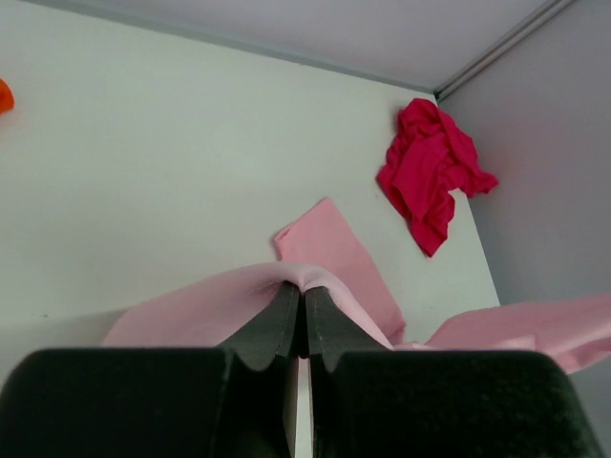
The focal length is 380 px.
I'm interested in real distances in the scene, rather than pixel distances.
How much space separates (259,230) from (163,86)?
27.0cm

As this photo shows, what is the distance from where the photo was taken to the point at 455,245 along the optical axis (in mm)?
820

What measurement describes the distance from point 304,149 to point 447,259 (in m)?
0.38

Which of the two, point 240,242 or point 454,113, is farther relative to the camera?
point 454,113

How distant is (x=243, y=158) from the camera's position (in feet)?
2.01

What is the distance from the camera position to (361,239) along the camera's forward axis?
68.8 centimetres

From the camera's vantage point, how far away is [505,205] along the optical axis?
88.3 cm

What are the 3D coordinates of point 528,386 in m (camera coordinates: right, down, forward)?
(0.018, 0.013, 0.031)

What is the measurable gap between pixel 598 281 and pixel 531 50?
513 millimetres

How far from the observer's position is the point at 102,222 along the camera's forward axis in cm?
47.9

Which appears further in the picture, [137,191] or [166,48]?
[166,48]

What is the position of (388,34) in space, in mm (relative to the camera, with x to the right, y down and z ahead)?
(164, -409, 759)

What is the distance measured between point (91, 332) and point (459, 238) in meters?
0.72

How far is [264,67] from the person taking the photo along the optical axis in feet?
2.29

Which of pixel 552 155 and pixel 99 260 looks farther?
pixel 552 155

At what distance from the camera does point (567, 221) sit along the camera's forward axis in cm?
77.3

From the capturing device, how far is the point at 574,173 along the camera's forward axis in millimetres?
759

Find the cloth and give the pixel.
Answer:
[240, 301]
